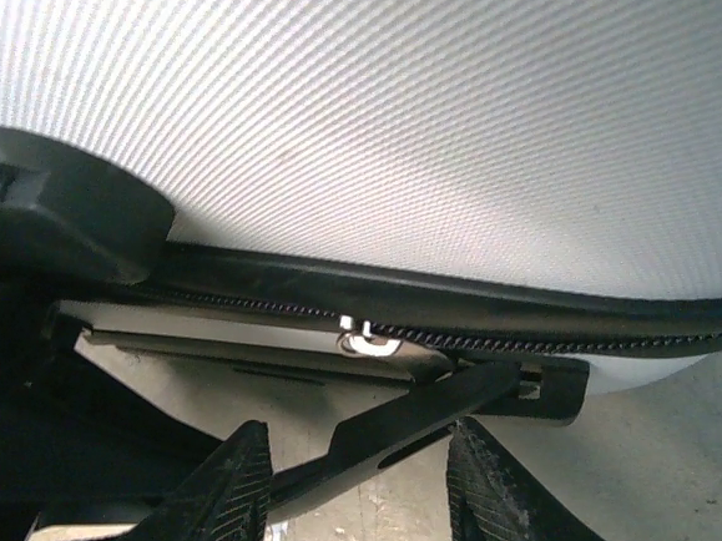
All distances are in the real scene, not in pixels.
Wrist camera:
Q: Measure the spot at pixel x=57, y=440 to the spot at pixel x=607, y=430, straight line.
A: about 7.0in
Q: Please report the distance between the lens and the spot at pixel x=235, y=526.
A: about 2.9in
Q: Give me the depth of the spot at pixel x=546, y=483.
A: about 7.1in
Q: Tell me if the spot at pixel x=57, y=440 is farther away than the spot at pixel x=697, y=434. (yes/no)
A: no
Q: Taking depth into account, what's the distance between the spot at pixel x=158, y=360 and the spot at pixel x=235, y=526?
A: about 7.4in
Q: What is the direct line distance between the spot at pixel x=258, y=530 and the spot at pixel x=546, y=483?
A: about 5.2in
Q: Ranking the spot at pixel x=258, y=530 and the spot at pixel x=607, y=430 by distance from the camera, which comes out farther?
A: the spot at pixel x=607, y=430
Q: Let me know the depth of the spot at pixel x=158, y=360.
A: about 9.6in
